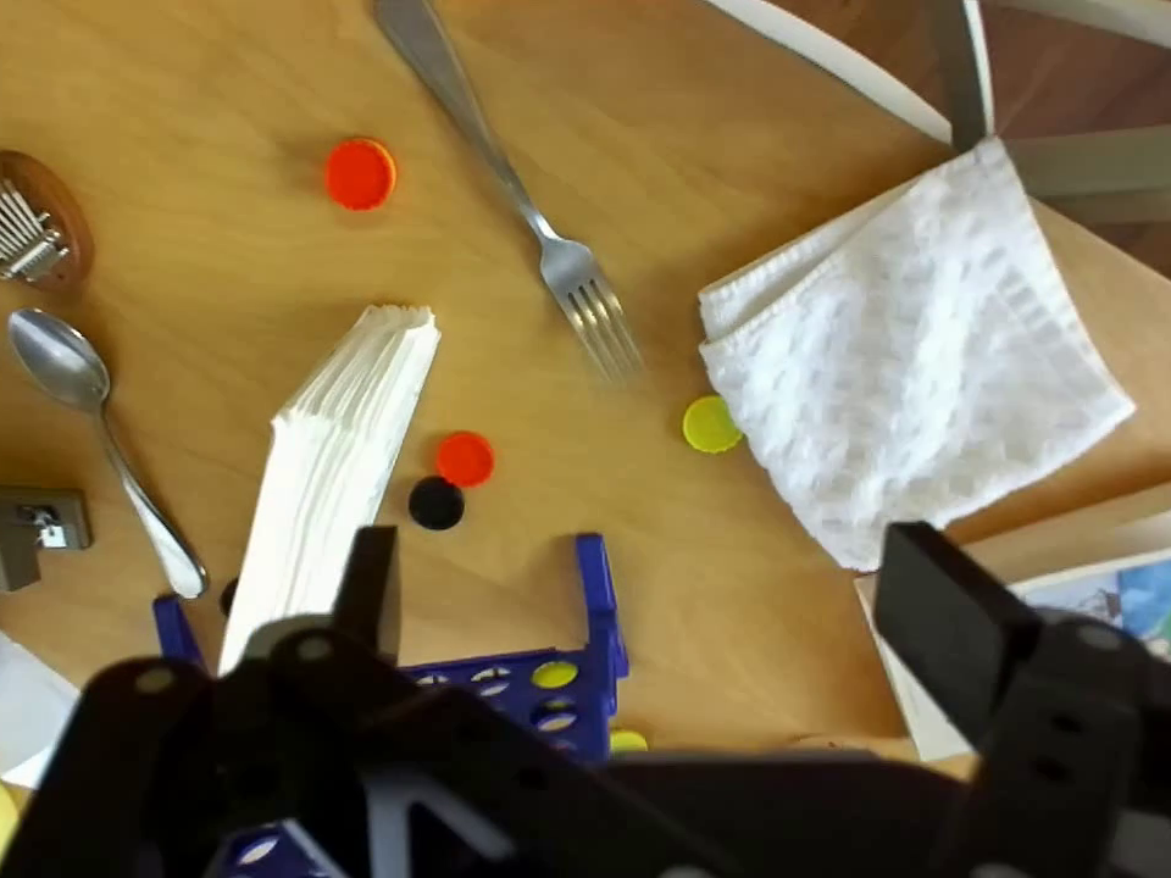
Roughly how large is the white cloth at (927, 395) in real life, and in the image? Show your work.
Physical size: about 15.5 cm
Edge pixels: (833, 221), (986, 504)
Size in the image = sqrt((986 - 833)^2 + (504 - 221)^2) = 322 px
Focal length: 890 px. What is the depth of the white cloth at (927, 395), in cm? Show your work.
Depth = focal length * physical size / size in the image = 890 * 15.5 / 322 = 42.8 cm
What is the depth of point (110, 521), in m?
0.543
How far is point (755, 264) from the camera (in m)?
0.427
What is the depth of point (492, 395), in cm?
48.1
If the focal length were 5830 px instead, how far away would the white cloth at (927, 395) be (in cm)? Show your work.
Depth = focal length * physical size / size in the image = 5830 * 15.5 / 322 = 280.6 cm
